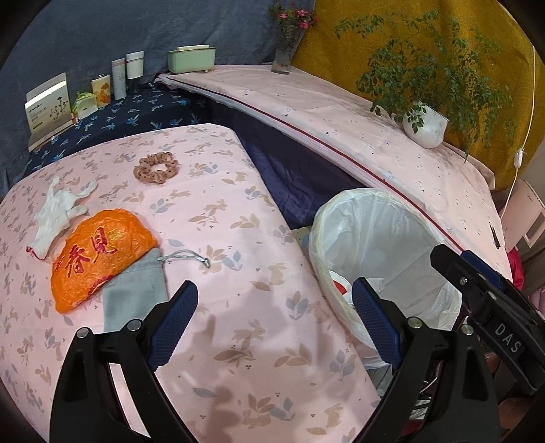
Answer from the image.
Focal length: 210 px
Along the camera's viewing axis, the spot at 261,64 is 987 mm out.
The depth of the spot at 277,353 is 157 mm.
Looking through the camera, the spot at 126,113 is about 505 mm away.
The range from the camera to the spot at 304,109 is 475 mm.
